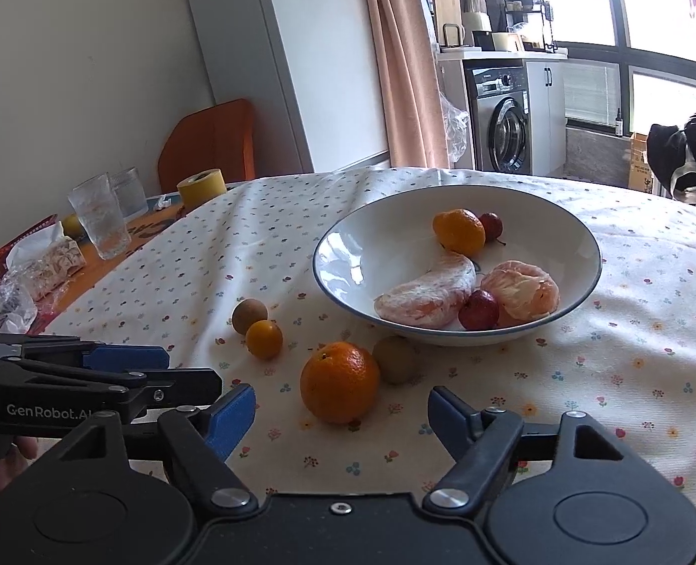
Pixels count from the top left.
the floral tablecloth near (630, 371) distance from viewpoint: 6.5 in.
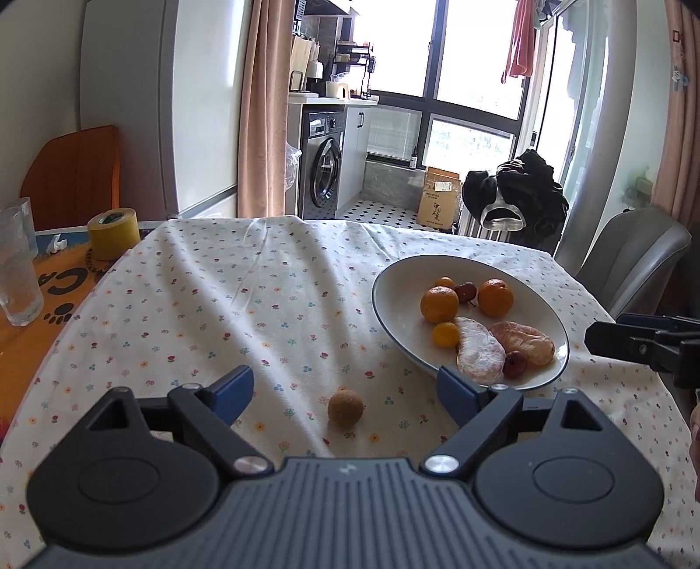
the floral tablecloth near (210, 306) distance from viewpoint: 11.5 in.
